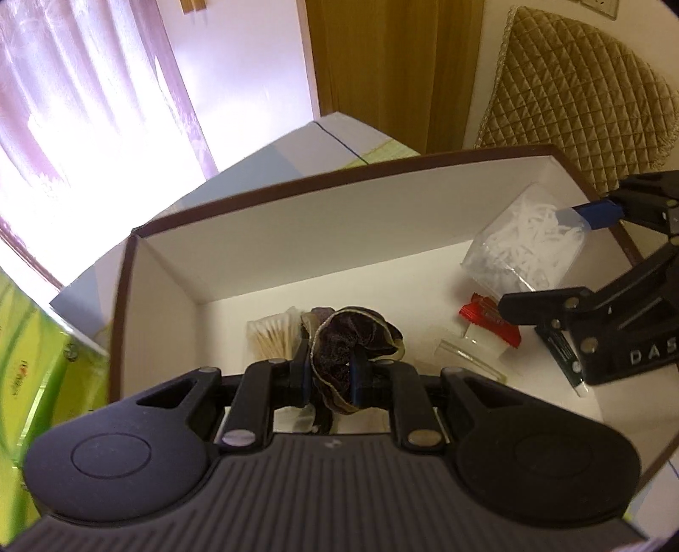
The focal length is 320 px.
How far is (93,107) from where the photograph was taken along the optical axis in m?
0.738

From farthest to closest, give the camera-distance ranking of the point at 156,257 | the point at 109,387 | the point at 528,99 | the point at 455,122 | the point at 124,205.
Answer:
the point at 124,205
the point at 455,122
the point at 528,99
the point at 156,257
the point at 109,387

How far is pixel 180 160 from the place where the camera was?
1137 millimetres

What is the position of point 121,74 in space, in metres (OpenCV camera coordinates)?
(-0.717, -0.664, 0.733)

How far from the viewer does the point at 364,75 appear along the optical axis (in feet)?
1.439

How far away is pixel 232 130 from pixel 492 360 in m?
0.873

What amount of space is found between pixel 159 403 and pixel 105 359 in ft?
0.674

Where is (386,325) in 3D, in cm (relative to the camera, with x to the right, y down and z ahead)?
(2.4, 2.5, 14.1)

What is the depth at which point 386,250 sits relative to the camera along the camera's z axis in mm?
275

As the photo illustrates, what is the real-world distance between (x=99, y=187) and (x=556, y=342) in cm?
135.3

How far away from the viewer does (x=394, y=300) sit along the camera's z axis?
269mm

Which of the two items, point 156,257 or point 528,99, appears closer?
point 156,257

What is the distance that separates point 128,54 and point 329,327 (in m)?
1.153

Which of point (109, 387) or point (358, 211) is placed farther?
point (358, 211)

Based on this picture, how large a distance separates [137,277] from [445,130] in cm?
76.9

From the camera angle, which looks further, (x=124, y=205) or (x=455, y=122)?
(x=124, y=205)

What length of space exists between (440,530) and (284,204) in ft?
0.637

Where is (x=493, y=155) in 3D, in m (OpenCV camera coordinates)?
(0.119, -0.086, 0.203)

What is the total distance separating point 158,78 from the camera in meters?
0.837

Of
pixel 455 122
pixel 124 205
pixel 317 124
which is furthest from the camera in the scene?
pixel 124 205

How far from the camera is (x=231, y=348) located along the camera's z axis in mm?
258

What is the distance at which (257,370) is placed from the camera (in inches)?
3.75

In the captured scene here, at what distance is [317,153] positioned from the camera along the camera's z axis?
0.393 m
